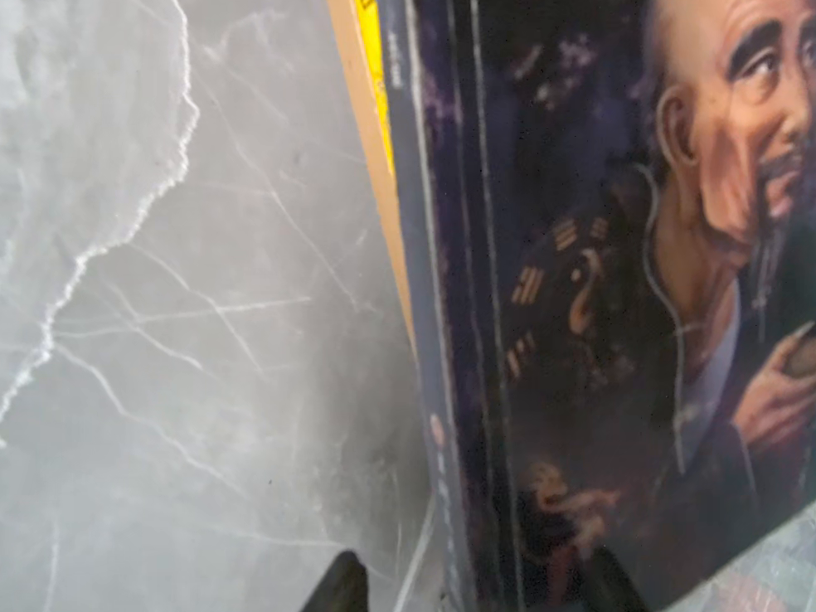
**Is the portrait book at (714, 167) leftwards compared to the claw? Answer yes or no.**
No

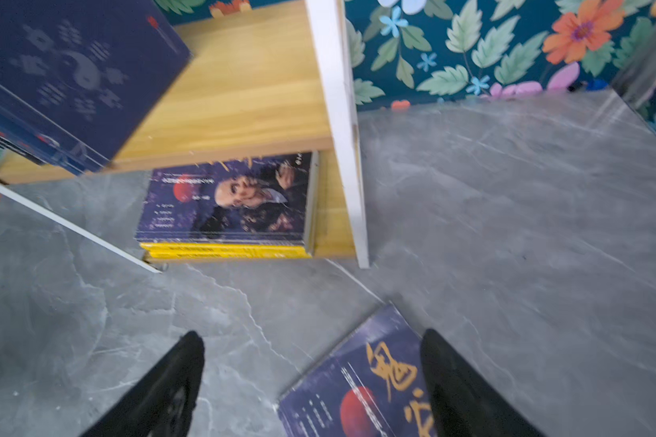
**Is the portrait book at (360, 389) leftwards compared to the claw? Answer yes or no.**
No

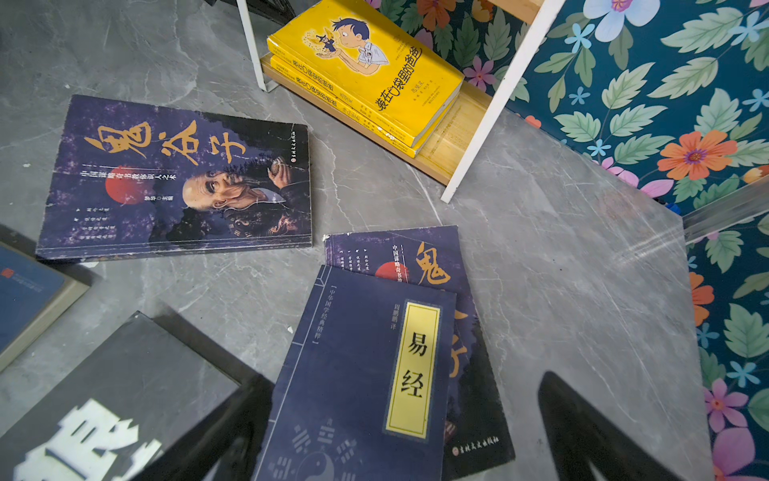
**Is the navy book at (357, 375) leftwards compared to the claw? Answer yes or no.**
Yes

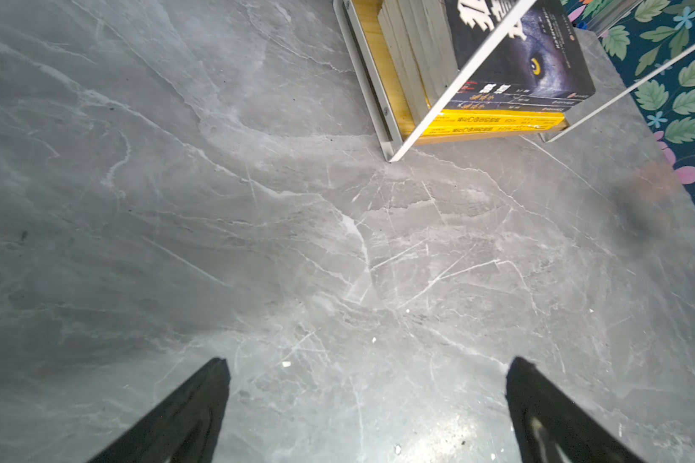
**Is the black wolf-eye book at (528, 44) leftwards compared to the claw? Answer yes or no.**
No

